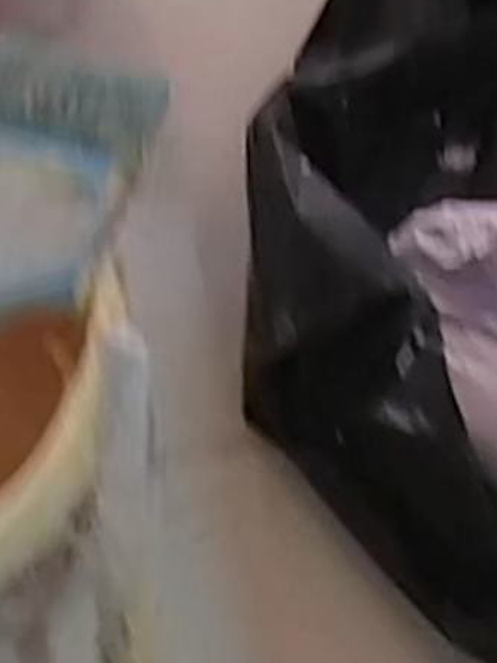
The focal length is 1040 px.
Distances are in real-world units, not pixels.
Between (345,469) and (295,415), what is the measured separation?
30mm

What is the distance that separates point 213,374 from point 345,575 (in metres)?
0.11

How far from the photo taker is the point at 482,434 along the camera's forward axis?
48.1cm

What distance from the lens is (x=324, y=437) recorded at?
44.0 centimetres

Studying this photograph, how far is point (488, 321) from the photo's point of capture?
1.572ft

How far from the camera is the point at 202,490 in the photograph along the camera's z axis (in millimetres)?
489

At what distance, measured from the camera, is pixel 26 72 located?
323 millimetres

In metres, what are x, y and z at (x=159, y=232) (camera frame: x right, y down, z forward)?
(-0.049, -0.054, 0.567)

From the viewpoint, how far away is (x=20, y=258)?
0.30 m

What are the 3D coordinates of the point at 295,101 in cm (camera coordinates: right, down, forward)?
(2.4, -11.4, 50.6)

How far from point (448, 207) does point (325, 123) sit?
0.07m

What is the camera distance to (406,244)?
493 mm

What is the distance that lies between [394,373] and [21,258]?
0.625 feet

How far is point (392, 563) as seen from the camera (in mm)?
447

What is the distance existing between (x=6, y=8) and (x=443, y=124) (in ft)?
0.79

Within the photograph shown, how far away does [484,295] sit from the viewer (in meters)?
0.48

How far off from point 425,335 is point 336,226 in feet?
0.19

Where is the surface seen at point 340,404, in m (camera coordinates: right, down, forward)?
(0.037, 0.029, 0.437)
